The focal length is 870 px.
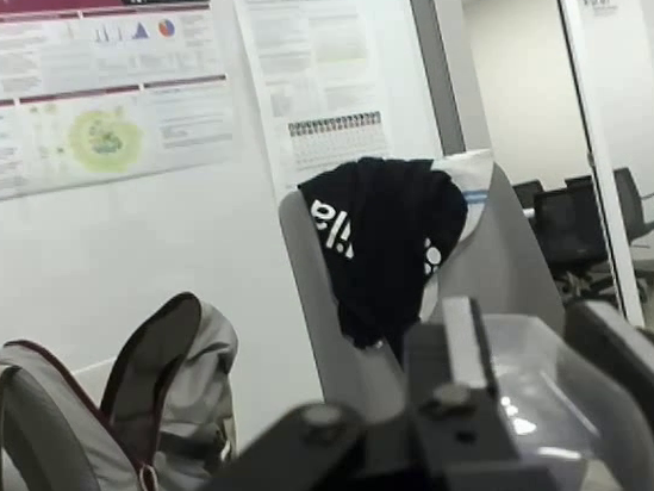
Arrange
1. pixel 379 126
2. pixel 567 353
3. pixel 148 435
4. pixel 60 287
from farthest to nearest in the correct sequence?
pixel 379 126 > pixel 60 287 > pixel 148 435 > pixel 567 353

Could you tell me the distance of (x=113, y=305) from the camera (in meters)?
1.873

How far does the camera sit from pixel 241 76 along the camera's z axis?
2084mm

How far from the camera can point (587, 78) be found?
3487mm

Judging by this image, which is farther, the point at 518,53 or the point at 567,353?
the point at 518,53

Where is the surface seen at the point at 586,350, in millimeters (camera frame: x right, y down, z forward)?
(49, 20, 162)

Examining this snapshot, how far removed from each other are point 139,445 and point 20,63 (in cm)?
118.1

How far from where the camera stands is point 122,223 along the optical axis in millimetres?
1906

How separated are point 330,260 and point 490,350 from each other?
1115mm

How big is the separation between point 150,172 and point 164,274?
0.749ft

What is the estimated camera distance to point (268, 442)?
11.5 centimetres

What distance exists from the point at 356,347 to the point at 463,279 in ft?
0.613

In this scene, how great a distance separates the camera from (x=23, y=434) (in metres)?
0.931

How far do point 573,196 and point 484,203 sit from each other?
238.6 cm

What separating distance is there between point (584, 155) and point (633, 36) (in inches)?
22.84

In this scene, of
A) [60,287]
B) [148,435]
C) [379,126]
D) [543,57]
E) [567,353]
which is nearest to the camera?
[567,353]

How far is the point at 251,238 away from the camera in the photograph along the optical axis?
2054 millimetres

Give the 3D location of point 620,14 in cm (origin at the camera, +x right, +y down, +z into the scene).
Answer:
(123.2, -96.9, 363.9)

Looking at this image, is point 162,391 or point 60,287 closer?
point 162,391

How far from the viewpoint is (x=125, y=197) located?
1.915m

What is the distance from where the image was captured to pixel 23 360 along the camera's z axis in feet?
3.197

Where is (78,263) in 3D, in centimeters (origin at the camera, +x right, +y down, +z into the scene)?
(-51.8, 3.9, 184.8)

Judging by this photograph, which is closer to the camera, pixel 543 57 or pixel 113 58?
pixel 113 58
